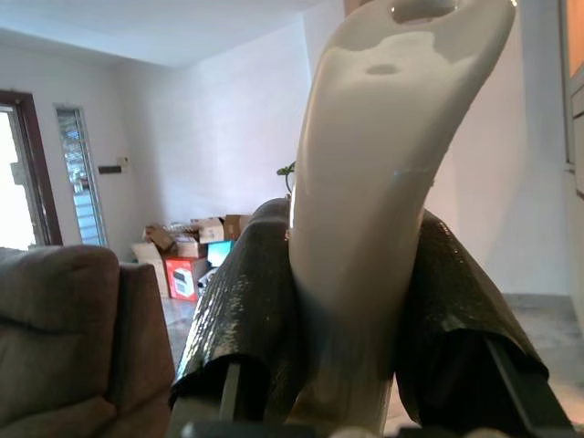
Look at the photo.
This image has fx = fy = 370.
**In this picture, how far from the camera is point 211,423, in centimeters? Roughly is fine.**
8cm

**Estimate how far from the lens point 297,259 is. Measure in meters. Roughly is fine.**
0.06m

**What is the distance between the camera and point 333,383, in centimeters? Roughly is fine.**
7cm

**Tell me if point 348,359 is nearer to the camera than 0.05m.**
no

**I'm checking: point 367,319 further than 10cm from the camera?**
no

